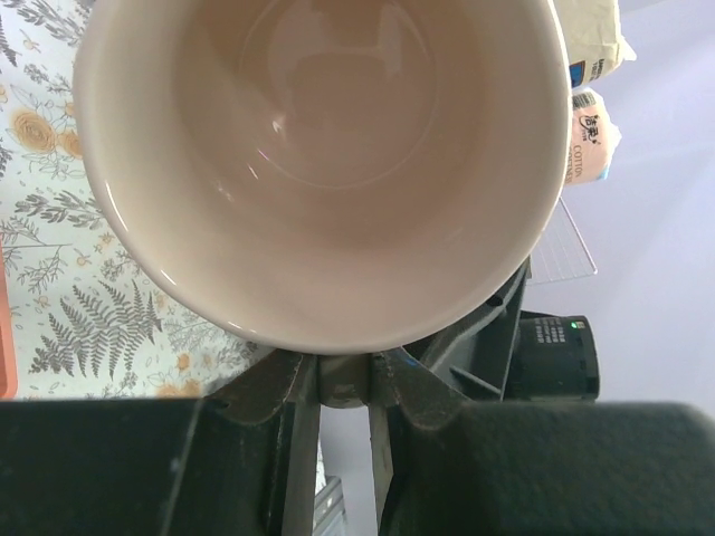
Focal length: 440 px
- pixel <66, 200> distance from lens: 0.429 m.
- pixel <218, 344> range from camera: 0.608 m.
- estimated depth of pixel <196, 91>: 0.114 m.
- closer to camera (pixel <535, 364> vs pixel <539, 195>): Pixel <539, 195>.
